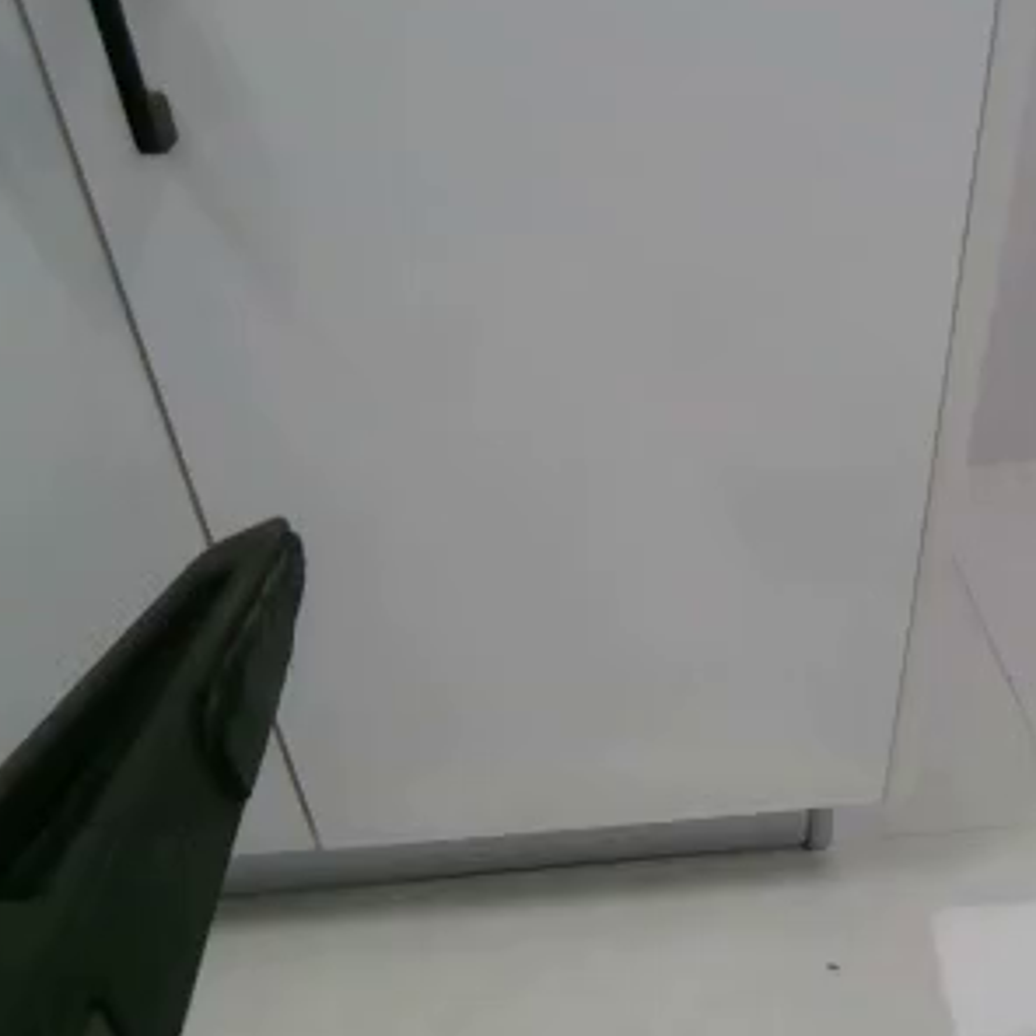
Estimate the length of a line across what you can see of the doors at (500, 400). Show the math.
True size ≈ 37.5 cm
Edges: (169, 400), (939, 400)
Size in the image = 939 − 169 = 770 px
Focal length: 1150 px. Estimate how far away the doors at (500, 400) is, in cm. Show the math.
Distance from the camera = focal length × true size / size in the image = 1150 × 37.5 / 770 = 56.0 cm
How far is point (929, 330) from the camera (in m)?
0.55
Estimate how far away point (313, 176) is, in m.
0.48
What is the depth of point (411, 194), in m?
0.49
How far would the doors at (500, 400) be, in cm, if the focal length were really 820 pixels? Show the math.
Distance from the camera = focal length × true size / size in the image = 820 × 37.5 / 770 = 39.9 cm
